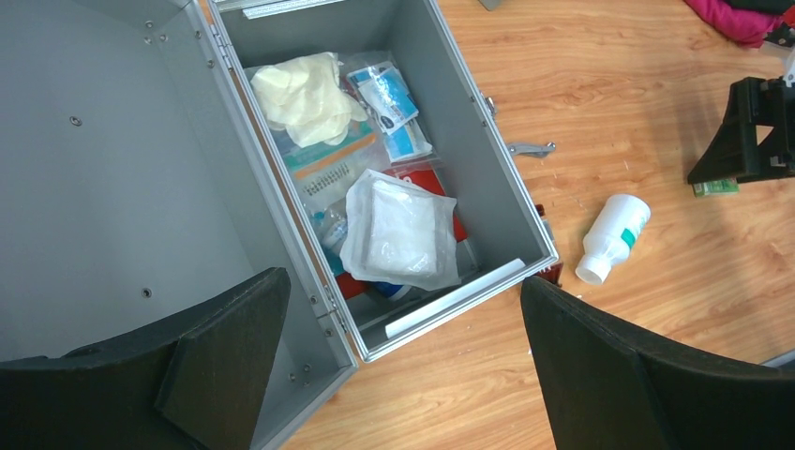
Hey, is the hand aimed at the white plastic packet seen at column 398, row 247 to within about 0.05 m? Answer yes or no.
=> No
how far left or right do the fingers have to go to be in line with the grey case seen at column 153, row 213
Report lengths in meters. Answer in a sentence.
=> It's 0.127 m left.
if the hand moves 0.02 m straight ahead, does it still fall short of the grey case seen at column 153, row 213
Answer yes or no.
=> Yes
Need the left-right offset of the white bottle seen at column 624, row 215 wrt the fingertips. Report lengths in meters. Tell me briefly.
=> Probably 0.226 m right.
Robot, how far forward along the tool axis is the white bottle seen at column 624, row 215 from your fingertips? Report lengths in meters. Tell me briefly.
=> 0.202 m from the fingertips.
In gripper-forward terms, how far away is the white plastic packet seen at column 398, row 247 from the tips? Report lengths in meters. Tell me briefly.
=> Roughly 0.112 m.
